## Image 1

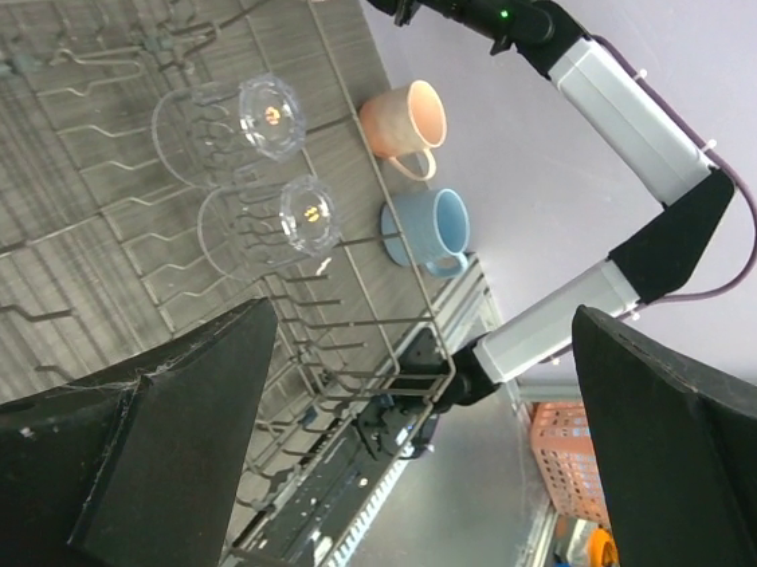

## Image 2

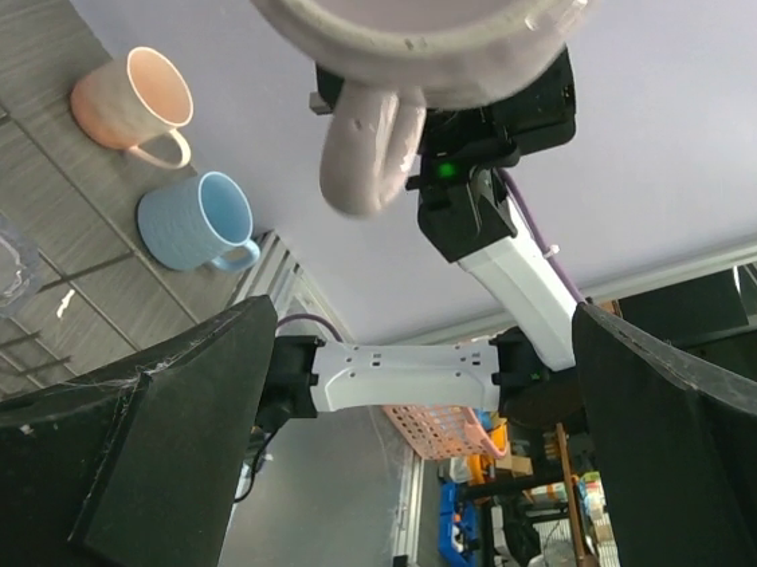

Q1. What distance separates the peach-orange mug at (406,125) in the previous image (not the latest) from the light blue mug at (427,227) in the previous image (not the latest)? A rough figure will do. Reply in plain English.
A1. About 13 centimeters.

